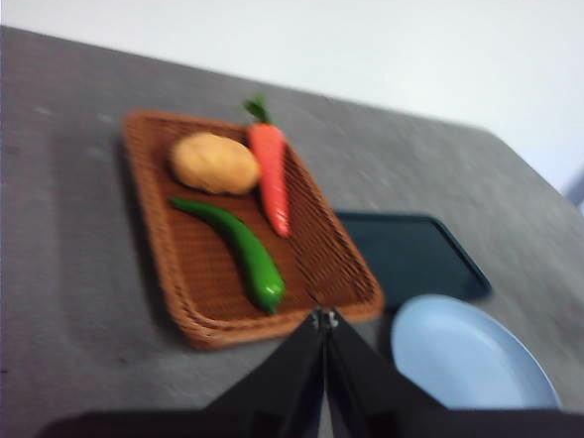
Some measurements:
- Give the horizontal offset in the image from the fingertips to the shiny long green pepper. (Unit: mm)
- left: 63 mm
- Along the gripper's forward direction, how far do the fingertips have left to the shiny long green pepper (mm)?
- 260 mm
